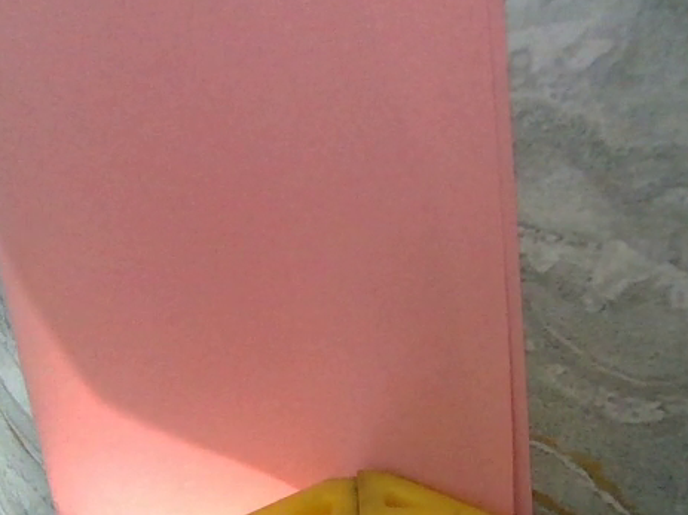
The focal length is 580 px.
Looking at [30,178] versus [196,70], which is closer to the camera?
[196,70]

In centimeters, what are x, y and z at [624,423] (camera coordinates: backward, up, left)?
(-6.6, -1.9, -3.3)

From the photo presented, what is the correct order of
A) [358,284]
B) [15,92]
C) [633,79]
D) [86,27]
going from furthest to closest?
[15,92] → [86,27] → [358,284] → [633,79]

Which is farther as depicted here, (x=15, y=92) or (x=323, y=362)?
(x=15, y=92)

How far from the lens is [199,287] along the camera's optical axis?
4.24 inches

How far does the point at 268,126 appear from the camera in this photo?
90 millimetres

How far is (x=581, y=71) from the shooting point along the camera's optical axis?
0.063m

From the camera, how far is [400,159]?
3.04 inches

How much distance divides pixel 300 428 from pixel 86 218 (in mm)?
69

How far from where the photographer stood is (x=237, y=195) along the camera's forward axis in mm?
97

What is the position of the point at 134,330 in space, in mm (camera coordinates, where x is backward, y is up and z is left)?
(-125, -16, 45)

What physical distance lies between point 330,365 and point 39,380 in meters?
0.109

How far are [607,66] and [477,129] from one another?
0.016m

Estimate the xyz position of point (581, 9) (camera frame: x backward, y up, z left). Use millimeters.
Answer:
(-61, 26, -25)

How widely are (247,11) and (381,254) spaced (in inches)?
1.65

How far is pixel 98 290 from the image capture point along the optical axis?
131 mm

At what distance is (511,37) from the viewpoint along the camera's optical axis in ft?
0.218

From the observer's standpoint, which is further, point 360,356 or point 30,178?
point 30,178

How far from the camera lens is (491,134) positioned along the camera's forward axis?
2.74 inches

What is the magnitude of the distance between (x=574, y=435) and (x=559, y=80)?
0.042 meters

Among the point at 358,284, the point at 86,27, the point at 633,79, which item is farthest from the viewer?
the point at 86,27

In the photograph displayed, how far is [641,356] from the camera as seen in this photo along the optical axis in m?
0.064
